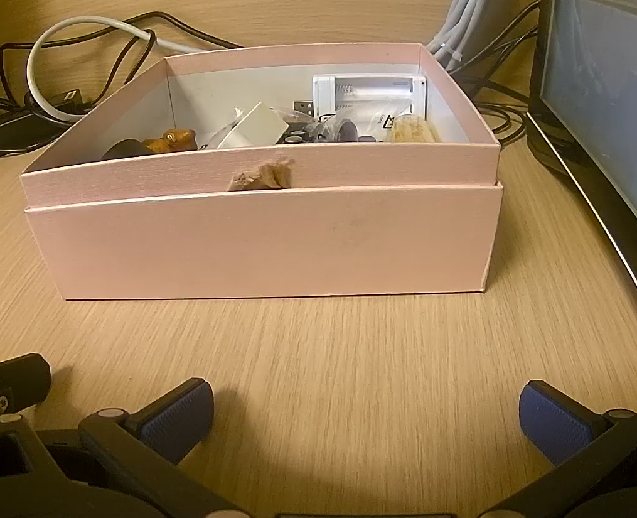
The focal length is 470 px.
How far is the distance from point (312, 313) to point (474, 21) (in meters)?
0.27

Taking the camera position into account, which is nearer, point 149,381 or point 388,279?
point 149,381

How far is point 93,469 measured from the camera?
74 mm

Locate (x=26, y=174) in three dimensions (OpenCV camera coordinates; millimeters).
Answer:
(-125, -37, 168)

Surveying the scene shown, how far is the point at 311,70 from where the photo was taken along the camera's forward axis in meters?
0.32

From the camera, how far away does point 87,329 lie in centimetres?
19.2

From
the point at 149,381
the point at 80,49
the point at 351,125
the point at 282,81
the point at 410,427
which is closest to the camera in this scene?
the point at 410,427

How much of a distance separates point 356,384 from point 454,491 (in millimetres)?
53

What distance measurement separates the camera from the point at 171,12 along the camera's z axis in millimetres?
386

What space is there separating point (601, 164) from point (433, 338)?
13.4 centimetres

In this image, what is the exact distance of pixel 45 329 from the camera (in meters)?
0.19

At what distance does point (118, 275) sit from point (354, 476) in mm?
132

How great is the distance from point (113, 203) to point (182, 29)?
290mm

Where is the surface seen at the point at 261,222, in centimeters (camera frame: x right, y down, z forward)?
(-2.2, -1.4, 17.6)

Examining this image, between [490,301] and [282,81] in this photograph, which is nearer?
[490,301]

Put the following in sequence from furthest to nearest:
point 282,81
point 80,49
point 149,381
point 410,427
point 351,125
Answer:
point 80,49, point 282,81, point 351,125, point 149,381, point 410,427

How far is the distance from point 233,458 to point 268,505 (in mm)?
21

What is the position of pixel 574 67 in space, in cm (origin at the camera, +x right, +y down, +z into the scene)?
(15.3, -12.0, 23.8)

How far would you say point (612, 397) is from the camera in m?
0.14

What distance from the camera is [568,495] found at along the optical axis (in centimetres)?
5.7

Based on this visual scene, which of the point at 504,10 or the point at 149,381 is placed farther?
the point at 504,10

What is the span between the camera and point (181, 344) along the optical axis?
0.598 ft

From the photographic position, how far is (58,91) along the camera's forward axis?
444mm
